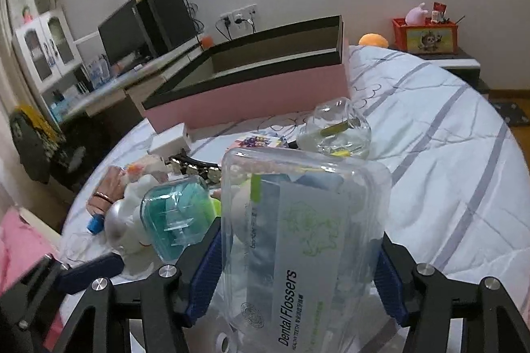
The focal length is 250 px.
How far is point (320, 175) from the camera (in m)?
0.08
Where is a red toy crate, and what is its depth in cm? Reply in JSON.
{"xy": [430, 38], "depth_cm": 97.9}
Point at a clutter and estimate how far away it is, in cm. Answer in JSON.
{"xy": [336, 129], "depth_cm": 18.6}
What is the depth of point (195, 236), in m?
0.13
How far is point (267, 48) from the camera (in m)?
0.44
